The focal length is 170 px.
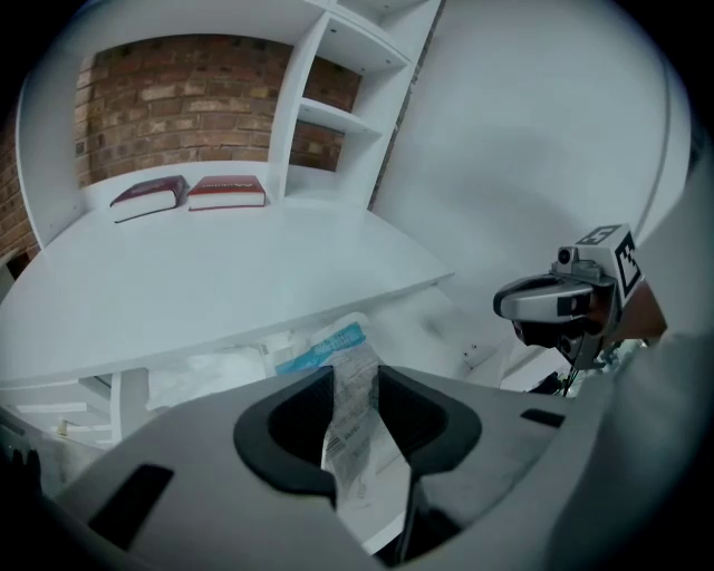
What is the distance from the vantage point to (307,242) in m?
0.270

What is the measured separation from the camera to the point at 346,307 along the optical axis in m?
0.191

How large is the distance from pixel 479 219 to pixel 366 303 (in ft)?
2.134

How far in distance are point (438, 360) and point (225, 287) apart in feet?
1.252

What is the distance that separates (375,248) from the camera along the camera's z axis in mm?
326

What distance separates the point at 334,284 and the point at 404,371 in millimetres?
137

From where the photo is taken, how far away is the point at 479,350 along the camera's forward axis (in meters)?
0.299

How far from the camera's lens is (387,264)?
28.7 centimetres

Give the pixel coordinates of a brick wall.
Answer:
(190,106)

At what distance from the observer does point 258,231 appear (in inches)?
10.13

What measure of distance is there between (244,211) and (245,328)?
0.296 metres

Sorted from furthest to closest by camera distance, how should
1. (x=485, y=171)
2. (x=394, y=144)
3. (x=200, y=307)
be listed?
(x=394, y=144)
(x=485, y=171)
(x=200, y=307)

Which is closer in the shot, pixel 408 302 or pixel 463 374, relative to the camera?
pixel 463 374

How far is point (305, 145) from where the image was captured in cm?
54.5

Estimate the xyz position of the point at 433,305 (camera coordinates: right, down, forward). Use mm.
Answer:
(184, 48, 382)

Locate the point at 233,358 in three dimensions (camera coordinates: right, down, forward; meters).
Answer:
(-0.168, 0.101, 0.191)

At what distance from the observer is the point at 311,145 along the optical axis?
0.558 meters

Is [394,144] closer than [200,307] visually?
No
